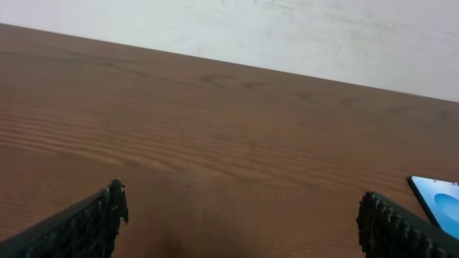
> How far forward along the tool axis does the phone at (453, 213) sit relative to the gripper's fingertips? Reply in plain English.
6.6 in along the approach axis.
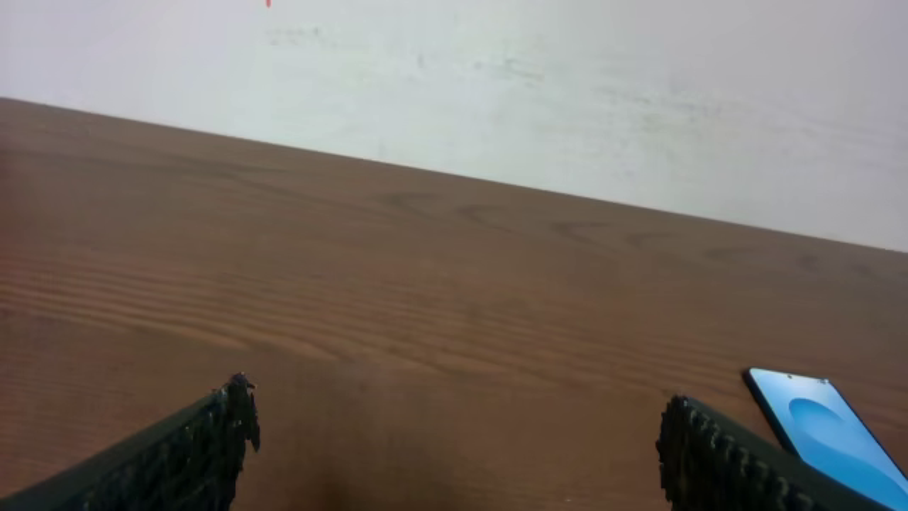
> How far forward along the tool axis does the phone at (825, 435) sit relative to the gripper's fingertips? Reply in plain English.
6.6 in along the approach axis.
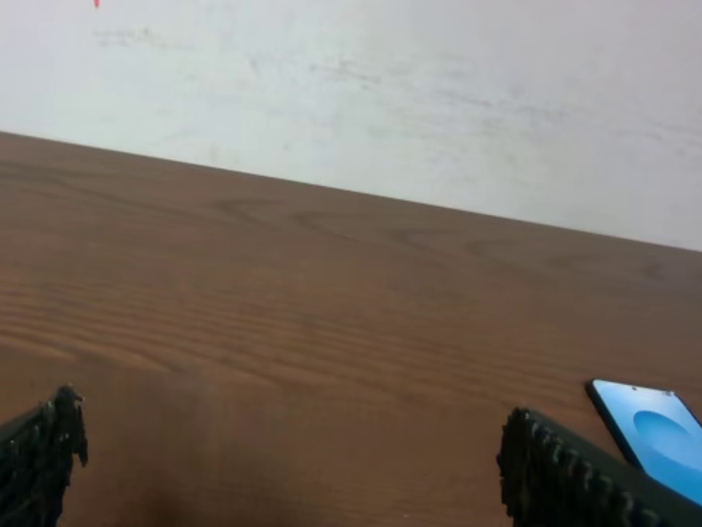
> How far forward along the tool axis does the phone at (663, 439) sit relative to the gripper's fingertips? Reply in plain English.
6.8 in along the approach axis.
